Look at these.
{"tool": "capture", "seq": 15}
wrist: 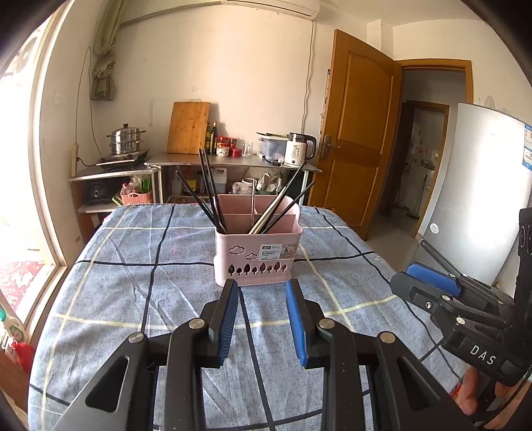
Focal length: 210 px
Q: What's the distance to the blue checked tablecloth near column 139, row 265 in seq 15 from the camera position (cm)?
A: roughly 36.2 cm
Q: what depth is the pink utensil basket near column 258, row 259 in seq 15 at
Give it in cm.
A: roughly 35.1 cm
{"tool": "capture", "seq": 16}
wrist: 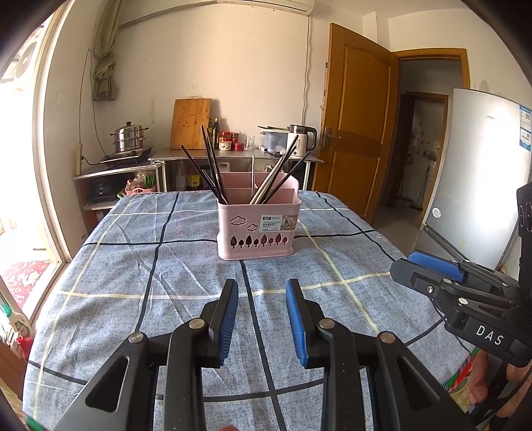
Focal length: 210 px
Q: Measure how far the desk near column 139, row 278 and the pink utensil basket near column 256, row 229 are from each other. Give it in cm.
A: roughly 22.5 cm
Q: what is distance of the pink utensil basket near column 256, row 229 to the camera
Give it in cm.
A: roughly 36.0 cm
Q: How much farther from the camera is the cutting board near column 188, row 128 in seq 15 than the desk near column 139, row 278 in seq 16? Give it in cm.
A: 108.8 cm
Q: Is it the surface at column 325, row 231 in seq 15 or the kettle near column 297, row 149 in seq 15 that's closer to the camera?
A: the surface at column 325, row 231 in seq 15
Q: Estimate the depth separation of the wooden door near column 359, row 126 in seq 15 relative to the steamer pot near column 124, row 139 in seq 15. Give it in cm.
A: roughly 31.0 cm
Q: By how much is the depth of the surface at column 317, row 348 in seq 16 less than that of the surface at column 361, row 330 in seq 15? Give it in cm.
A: 22.4 cm
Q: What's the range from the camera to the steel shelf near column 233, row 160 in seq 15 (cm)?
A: roughly 134.7 cm
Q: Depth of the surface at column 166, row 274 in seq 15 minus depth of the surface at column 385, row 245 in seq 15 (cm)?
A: roughly -174.4 cm
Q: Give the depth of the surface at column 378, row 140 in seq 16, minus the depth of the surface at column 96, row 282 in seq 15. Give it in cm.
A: 121.3 cm
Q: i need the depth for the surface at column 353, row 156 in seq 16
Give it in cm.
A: roughly 153.5 cm
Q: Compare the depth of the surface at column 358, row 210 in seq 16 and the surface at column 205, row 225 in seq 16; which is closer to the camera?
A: the surface at column 205, row 225 in seq 16
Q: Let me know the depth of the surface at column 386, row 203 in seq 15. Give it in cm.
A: roughly 294.0 cm
